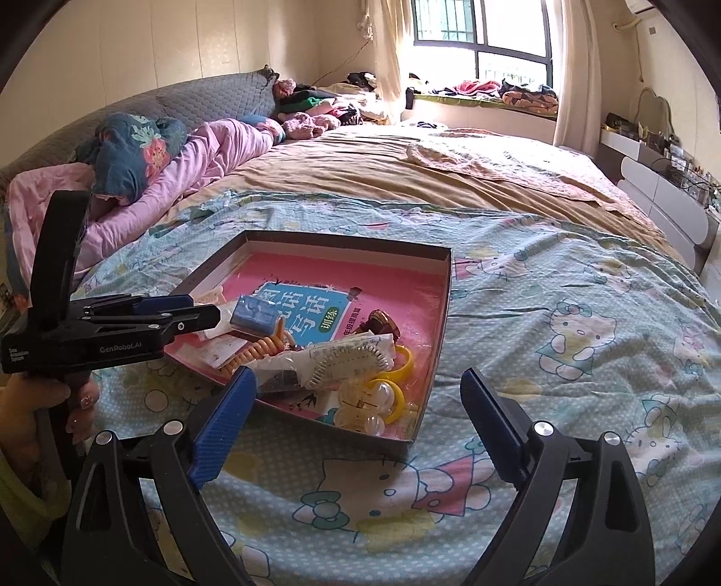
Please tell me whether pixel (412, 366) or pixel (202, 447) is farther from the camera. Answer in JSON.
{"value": "pixel (412, 366)"}

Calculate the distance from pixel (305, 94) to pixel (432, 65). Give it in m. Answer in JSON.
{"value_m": 1.67}

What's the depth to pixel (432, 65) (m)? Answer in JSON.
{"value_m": 2.17}

